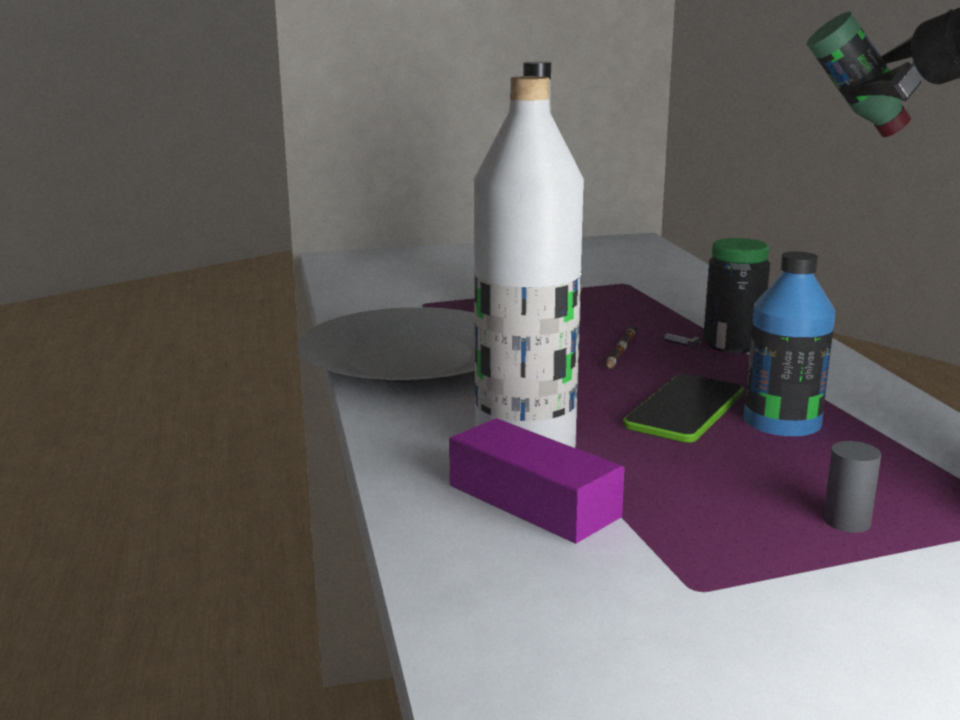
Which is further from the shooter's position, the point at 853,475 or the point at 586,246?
the point at 586,246

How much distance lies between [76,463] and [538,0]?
5.958 ft

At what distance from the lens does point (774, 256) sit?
374.3cm

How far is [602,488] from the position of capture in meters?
0.742

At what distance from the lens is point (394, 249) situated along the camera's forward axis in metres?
1.557

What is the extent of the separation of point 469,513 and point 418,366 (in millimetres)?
314

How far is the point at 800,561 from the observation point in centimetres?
71.3

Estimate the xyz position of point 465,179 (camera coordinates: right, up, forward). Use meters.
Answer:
(-0.022, 0.275, 1.557)

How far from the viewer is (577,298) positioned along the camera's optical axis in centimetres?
83.5

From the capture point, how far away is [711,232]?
3.932m

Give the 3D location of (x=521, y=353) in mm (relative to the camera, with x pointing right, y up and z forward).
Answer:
(34, 5, 824)

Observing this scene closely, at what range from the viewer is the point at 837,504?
0.749m

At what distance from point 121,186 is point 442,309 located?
3365 mm

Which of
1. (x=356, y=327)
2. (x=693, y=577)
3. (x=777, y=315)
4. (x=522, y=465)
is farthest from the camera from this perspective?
(x=356, y=327)

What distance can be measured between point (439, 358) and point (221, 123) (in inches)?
142.44

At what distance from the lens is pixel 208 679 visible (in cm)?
183.2

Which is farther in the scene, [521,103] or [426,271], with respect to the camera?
[426,271]
